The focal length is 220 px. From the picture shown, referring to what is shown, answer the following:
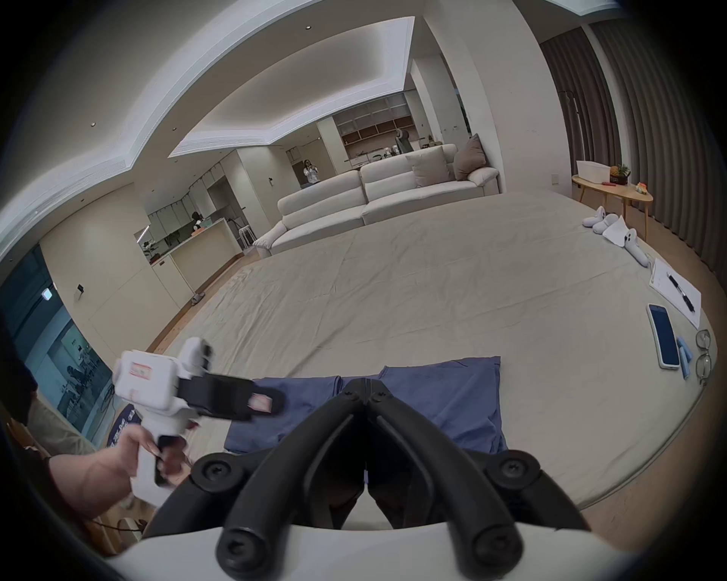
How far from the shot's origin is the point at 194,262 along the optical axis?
310.0 centimetres

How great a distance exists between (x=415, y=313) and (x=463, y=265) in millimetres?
204

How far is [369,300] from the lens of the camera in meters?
0.54

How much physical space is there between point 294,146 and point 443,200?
6373 millimetres

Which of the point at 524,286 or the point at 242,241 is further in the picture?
the point at 242,241

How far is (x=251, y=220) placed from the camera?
4.72 m

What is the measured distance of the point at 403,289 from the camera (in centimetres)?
52.8

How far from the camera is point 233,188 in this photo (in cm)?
424.3

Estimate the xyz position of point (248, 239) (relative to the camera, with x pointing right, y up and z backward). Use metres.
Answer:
(-2.978, 1.338, -5.011)

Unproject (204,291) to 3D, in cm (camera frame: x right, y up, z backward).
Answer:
(-288.1, -0.9, -322.1)

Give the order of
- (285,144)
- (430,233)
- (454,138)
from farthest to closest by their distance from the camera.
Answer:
1. (285,144)
2. (454,138)
3. (430,233)

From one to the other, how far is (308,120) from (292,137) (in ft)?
3.44

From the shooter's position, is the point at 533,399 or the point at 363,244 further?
the point at 363,244

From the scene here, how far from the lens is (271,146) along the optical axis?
16.557 ft

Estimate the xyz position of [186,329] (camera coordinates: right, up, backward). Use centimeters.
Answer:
(-90.8, -19.7, -85.6)

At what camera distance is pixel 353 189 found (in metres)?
2.39

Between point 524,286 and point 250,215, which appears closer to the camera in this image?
point 524,286

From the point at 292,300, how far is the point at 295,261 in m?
0.39

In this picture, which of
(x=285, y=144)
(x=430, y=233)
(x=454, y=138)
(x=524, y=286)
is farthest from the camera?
(x=285, y=144)

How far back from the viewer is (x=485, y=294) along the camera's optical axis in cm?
41.2

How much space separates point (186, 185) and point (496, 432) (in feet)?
21.84

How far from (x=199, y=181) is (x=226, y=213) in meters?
1.24

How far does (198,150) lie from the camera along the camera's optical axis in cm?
253.8
